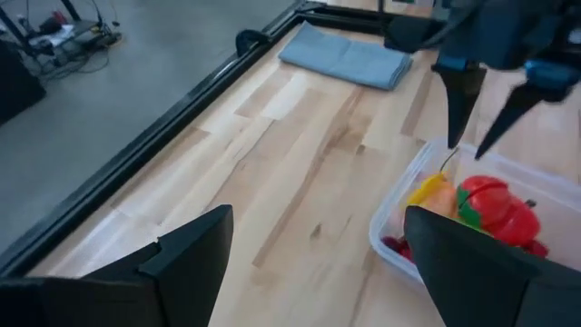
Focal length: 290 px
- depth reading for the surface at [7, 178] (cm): 163.7
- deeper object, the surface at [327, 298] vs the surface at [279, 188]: surface at [279, 188]
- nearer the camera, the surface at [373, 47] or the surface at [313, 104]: surface at [313, 104]
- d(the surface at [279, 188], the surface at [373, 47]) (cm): 37.1
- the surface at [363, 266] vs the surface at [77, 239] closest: surface at [363, 266]
